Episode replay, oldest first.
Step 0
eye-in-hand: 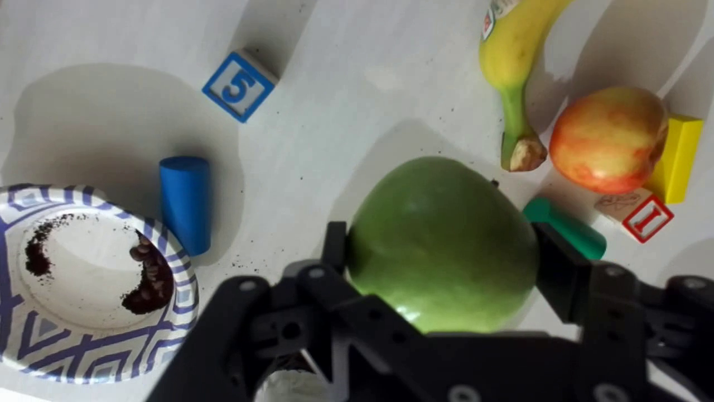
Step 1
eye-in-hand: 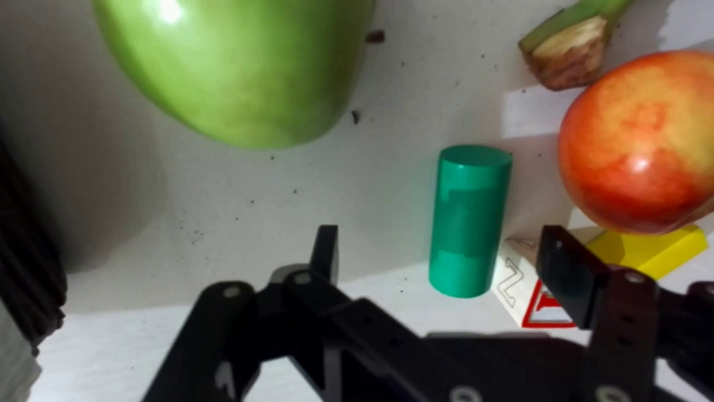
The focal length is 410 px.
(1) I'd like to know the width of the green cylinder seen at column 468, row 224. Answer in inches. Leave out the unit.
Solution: 1.1
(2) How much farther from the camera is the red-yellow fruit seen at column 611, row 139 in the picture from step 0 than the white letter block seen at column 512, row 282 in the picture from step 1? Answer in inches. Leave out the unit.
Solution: 1.6
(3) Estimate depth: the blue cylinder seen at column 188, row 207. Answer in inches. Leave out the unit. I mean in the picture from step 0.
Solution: 10.1
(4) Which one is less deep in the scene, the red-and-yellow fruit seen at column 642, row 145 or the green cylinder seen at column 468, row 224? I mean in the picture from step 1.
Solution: red-and-yellow fruit
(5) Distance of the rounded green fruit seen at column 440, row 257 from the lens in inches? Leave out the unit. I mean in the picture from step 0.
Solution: 5.4
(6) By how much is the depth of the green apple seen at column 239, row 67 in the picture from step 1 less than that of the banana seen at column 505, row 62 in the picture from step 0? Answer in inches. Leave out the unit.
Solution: 5.5
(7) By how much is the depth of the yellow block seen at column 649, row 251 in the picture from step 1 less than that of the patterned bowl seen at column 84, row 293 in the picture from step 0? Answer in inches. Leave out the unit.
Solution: 4.3
